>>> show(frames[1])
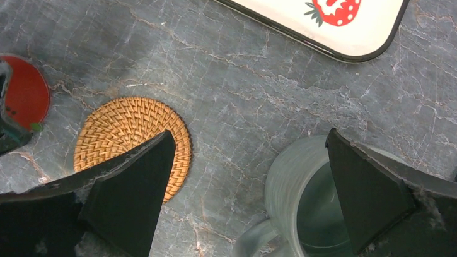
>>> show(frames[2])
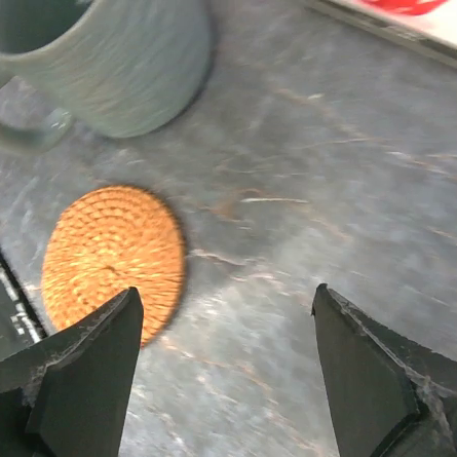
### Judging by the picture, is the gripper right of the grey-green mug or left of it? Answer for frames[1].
left

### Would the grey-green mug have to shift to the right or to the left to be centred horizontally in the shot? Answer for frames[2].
right

